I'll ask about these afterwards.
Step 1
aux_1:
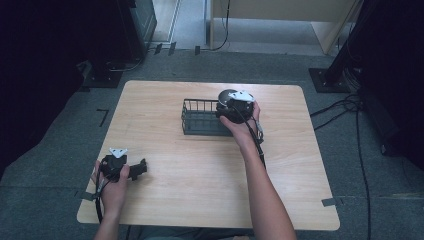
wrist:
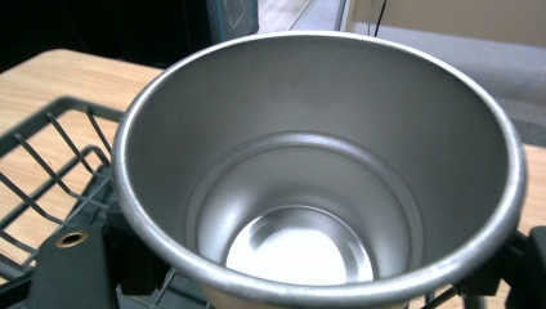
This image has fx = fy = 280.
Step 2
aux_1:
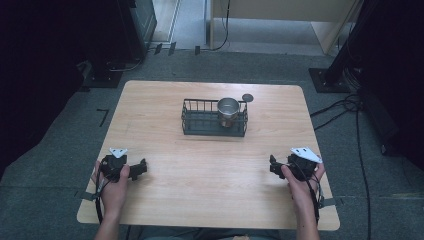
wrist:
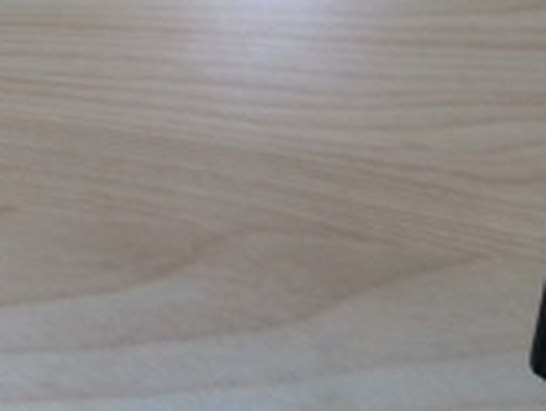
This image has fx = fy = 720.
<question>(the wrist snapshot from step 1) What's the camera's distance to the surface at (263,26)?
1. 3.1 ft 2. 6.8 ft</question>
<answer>2</answer>
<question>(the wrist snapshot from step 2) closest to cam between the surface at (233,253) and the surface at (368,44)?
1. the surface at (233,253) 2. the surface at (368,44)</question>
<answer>1</answer>
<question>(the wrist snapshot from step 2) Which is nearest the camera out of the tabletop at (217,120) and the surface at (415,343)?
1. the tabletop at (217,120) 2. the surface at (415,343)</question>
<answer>2</answer>
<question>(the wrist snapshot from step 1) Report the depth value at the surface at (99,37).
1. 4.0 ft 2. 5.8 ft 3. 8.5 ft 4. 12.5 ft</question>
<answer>1</answer>
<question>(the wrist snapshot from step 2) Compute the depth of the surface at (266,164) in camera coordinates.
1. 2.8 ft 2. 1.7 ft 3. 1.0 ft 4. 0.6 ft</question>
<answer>4</answer>
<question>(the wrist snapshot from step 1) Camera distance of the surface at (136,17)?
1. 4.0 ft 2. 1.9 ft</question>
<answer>1</answer>
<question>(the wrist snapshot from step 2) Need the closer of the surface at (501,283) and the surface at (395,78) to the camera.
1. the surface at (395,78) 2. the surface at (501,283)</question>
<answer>2</answer>
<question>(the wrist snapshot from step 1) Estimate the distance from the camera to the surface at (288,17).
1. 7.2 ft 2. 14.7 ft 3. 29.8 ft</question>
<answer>1</answer>
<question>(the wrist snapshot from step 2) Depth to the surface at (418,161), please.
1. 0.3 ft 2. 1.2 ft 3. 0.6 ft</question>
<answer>3</answer>
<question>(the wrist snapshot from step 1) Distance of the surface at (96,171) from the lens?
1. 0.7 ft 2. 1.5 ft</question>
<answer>1</answer>
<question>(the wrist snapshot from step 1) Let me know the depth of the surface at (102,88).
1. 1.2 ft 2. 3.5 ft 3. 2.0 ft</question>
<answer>1</answer>
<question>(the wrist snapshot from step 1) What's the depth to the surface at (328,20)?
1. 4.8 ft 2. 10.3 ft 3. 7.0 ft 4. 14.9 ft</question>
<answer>3</answer>
